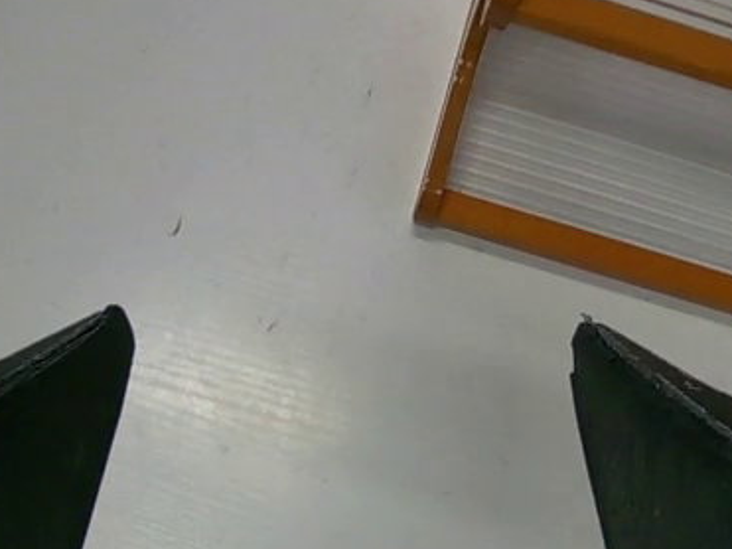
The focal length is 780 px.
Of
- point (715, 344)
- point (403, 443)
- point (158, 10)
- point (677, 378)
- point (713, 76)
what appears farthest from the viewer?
point (158, 10)

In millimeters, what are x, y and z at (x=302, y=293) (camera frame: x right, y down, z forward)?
(-35, 10, 438)

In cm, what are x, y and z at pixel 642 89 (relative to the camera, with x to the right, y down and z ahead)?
(18.3, -12.2, 50.1)

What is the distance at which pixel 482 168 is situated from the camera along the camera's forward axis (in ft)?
1.55

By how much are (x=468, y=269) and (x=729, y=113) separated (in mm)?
215

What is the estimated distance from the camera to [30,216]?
437 mm

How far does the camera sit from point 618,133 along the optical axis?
490 millimetres

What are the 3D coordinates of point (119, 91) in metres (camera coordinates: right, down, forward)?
(-0.149, -0.111, 0.466)

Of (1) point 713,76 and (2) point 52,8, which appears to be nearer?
(1) point 713,76

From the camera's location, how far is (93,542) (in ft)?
1.27

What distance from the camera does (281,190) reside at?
0.46 meters

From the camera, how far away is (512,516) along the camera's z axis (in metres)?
0.41

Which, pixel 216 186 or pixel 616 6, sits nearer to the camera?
pixel 616 6

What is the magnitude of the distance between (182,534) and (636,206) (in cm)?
32.2

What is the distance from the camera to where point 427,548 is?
40.1 centimetres

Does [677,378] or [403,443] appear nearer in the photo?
[677,378]

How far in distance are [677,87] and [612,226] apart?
11.6 cm

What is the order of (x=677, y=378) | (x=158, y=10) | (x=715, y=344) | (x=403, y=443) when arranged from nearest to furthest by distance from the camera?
(x=677, y=378) → (x=403, y=443) → (x=715, y=344) → (x=158, y=10)

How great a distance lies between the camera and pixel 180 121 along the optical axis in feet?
1.52

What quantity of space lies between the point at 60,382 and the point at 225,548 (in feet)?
0.98

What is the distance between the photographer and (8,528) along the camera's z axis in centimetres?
10.6

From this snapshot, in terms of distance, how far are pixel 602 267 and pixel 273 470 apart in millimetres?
215
